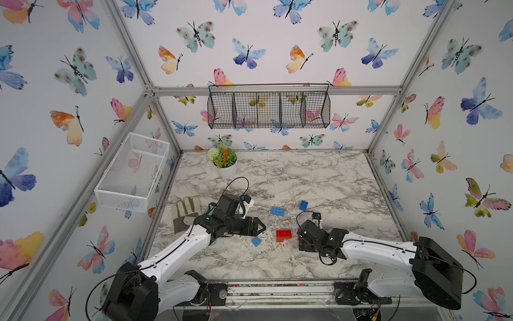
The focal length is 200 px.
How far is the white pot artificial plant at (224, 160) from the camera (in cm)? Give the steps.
Endpoints: (214, 166), (234, 153)
True size ≈ 11.5 cm
Size in the image = √((234 - 214)² + (166 - 153)²) = 24 px
Depth = focal length · true size / size in the image = 200 · 11.5 / 24 = 95.8 cm
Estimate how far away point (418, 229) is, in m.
0.892
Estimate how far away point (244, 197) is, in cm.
76.5
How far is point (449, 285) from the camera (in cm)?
41.9
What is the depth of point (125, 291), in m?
0.437
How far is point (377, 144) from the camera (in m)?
1.198
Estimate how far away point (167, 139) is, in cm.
115.1
